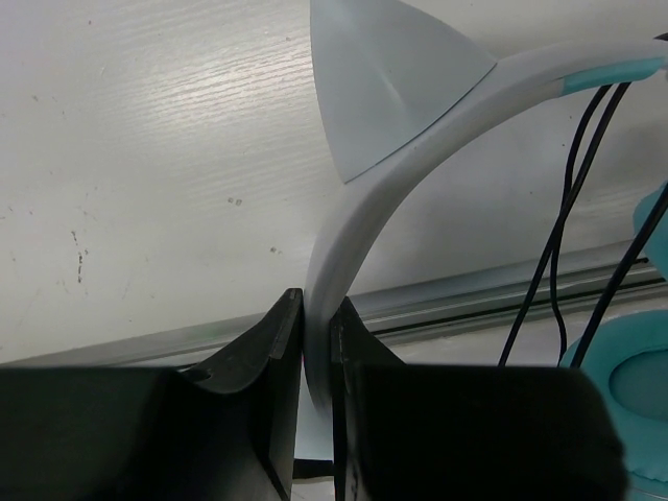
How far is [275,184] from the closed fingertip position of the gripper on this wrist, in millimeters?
128

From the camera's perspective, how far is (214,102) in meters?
0.241

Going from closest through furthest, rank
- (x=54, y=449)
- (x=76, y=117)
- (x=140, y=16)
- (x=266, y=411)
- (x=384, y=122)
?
(x=54, y=449) → (x=266, y=411) → (x=384, y=122) → (x=140, y=16) → (x=76, y=117)

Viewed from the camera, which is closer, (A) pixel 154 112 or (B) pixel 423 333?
(A) pixel 154 112

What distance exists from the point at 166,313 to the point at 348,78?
0.250m

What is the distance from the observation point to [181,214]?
26.9 cm

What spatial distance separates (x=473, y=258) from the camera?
270mm

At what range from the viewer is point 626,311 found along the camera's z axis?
0.893 ft

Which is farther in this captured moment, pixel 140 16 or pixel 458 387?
pixel 140 16

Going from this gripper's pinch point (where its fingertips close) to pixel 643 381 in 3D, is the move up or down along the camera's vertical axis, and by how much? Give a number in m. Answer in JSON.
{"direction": "down", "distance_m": 0.033}

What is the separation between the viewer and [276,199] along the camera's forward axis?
0.262 metres

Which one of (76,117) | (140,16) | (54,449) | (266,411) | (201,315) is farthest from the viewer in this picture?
(201,315)

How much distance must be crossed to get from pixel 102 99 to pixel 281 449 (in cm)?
24.1

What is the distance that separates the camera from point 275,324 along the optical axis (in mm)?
109

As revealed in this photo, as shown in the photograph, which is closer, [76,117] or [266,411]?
[266,411]

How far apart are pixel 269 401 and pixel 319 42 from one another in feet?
0.292

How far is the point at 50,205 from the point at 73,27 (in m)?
0.112

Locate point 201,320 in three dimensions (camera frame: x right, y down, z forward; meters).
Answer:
(-0.097, 0.049, 0.301)

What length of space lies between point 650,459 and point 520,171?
160 mm

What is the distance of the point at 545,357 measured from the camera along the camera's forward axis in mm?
289

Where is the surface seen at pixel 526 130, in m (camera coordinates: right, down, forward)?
(0.112, -0.072, 0.237)

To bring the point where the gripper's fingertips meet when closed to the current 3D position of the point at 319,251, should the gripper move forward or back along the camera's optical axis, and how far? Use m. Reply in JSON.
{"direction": "back", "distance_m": 0.033}

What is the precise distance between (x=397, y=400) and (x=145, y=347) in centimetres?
32.9

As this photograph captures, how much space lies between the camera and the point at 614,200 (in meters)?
0.250

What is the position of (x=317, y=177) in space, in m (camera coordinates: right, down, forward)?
(-0.010, -0.047, 0.255)

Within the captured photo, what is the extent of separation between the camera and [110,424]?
0.103 feet

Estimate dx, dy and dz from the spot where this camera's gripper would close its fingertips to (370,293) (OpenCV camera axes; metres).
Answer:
(0.031, 0.011, 0.135)
